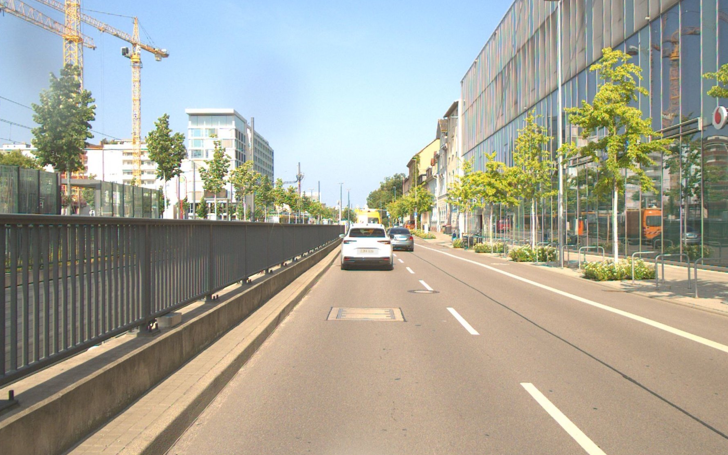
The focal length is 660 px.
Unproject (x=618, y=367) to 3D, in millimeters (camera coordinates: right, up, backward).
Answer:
(2798, -1464, -7174)

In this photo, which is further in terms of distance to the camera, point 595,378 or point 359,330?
point 359,330

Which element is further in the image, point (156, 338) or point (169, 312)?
point (169, 312)

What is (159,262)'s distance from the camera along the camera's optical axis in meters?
6.30

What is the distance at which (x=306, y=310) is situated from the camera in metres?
11.7

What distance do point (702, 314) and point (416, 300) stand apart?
5.31m

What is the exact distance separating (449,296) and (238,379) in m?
8.55

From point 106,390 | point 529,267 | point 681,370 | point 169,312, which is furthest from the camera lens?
point 529,267

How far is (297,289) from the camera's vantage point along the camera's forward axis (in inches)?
547

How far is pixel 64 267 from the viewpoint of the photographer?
4348 millimetres

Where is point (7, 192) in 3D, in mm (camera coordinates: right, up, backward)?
(-10322, 962, -19259)

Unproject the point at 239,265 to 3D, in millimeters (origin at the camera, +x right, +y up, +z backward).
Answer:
(-1940, -568, -10297)

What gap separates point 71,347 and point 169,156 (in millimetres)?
26605

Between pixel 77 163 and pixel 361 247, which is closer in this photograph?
pixel 77 163

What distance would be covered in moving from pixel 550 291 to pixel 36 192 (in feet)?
52.2

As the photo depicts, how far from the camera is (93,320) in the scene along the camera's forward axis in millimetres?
4846

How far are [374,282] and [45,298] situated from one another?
44.0 ft

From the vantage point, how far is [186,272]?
7228 mm

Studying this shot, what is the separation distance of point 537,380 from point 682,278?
1377cm

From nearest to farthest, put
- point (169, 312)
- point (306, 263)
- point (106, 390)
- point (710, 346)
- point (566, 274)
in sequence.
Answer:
point (106, 390), point (169, 312), point (710, 346), point (306, 263), point (566, 274)

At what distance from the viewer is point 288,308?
11.4 metres

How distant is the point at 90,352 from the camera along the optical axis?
503cm

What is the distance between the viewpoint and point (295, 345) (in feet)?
27.5
